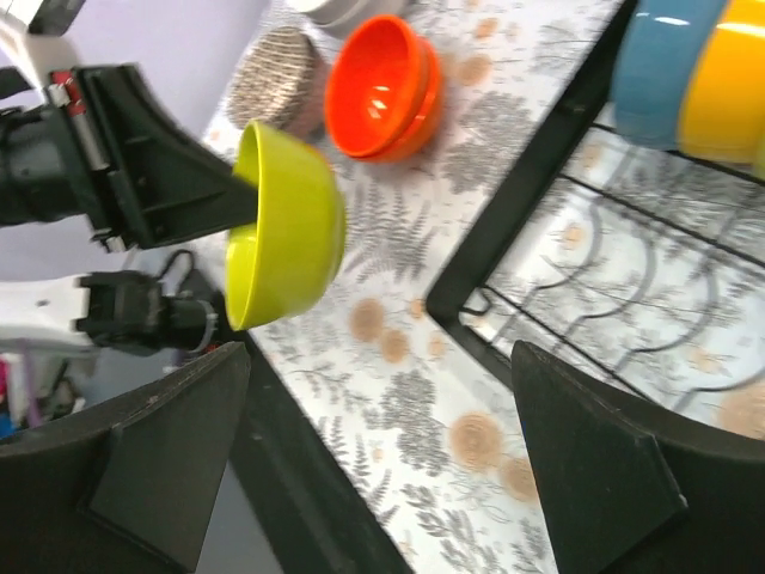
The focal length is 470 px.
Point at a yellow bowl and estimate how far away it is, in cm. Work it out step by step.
Position in the image: (282, 257)
Opposite edges: (278, 318), (295, 139)
Apparent size = sqrt((295 - 278)^2 + (318 - 139)^2) = 180 px
Physical size: about 8.9 cm
Depth = focal length * physical size / apparent size = 470 * 8.9 / 180 = 23.2 cm
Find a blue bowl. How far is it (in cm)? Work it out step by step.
Position in the image: (667, 32)
Opposite edges: (621, 51), (691, 75)
Apparent size = sqrt((691 - 621)^2 + (75 - 51)^2) = 74 px
Physical size: about 3.2 cm
Depth = focal length * physical size / apparent size = 470 * 3.2 / 74 = 20.3 cm
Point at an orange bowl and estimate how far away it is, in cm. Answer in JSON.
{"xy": [378, 80], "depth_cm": 41.4}
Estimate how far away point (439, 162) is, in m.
0.41
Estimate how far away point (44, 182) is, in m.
0.25
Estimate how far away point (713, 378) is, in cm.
25.8
